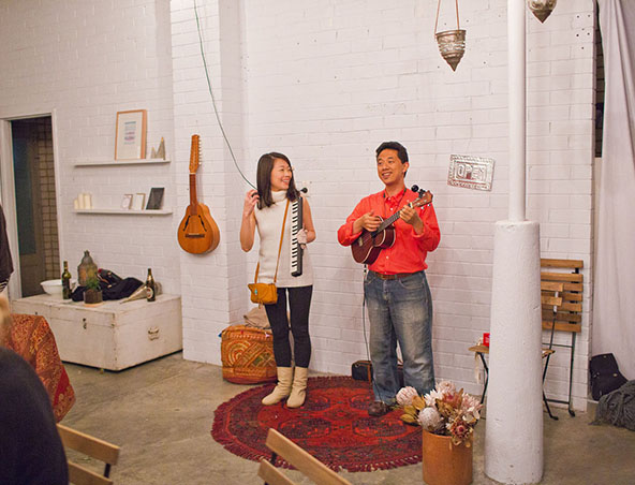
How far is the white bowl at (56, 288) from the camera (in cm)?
577.0
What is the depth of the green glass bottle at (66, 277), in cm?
562.9
